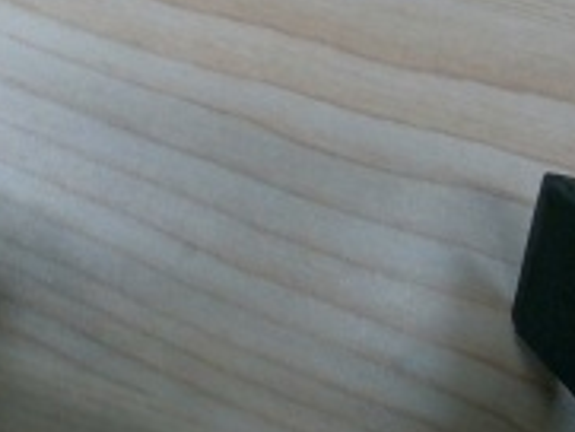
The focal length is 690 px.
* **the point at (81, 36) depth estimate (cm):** 12
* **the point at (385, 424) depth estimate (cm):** 10
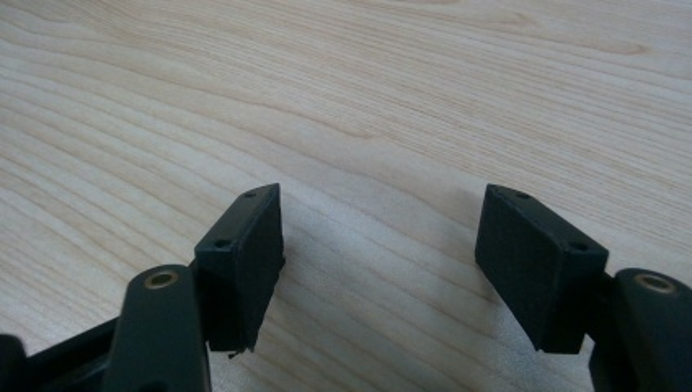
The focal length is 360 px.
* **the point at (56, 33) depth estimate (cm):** 17
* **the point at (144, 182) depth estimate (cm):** 13
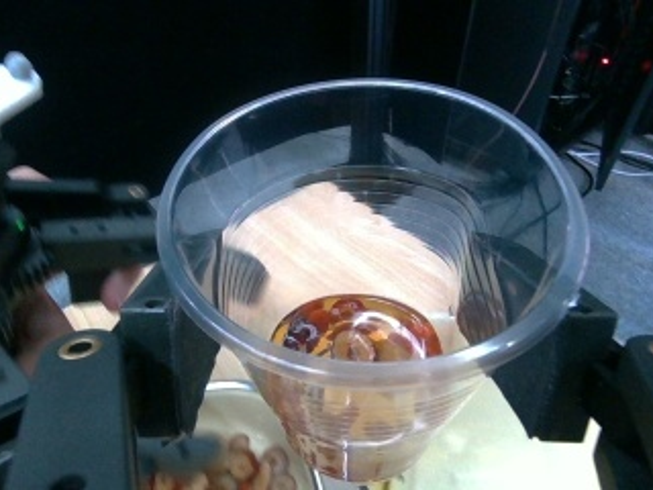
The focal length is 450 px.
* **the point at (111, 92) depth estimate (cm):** 105
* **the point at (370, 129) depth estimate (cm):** 13
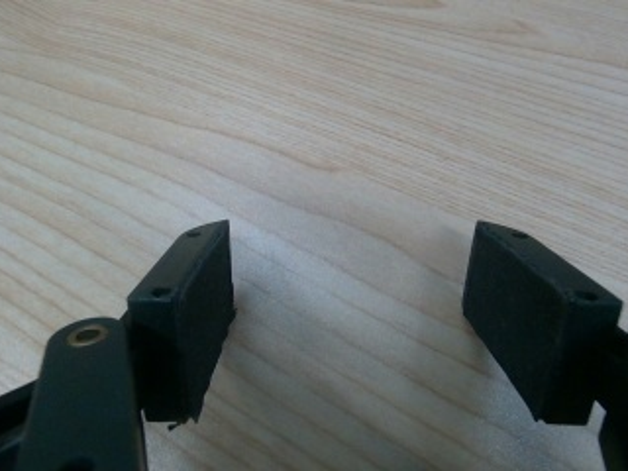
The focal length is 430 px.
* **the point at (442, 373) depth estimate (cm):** 10
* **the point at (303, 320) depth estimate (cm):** 11
